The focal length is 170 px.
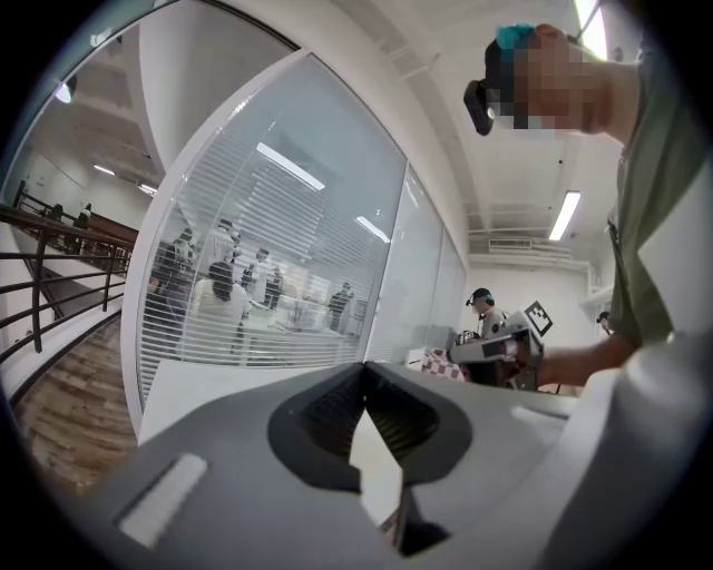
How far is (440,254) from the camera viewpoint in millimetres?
1531

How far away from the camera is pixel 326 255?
2.050 ft

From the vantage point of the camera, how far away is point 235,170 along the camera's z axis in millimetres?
346

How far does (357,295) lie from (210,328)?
571 mm

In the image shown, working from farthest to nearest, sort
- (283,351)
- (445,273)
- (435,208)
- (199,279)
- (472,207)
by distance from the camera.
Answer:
(472,207) > (445,273) > (435,208) > (283,351) > (199,279)

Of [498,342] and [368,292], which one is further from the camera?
[368,292]

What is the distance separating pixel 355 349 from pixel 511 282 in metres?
3.279

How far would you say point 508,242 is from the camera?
219.7 centimetres

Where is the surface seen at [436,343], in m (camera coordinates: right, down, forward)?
(0.900, 0.677, 1.753)

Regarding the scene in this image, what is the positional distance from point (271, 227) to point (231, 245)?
0.128 meters

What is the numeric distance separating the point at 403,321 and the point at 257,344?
35.22 inches

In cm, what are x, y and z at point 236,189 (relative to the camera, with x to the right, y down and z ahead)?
(-32.5, -25.6, 36.3)

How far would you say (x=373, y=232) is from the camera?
0.796m

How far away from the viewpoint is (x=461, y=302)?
2643mm

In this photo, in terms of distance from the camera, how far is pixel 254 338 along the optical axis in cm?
45.0

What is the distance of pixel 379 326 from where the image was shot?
896 millimetres

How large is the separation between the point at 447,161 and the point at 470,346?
2244mm

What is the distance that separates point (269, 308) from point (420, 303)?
1.109 meters

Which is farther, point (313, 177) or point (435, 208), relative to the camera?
point (435, 208)

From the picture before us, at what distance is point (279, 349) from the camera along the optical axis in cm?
50.7

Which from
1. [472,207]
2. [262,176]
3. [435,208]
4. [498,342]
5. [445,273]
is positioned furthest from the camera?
[472,207]

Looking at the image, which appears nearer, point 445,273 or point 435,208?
point 435,208

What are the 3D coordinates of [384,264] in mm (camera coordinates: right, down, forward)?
(149, -106, 885)
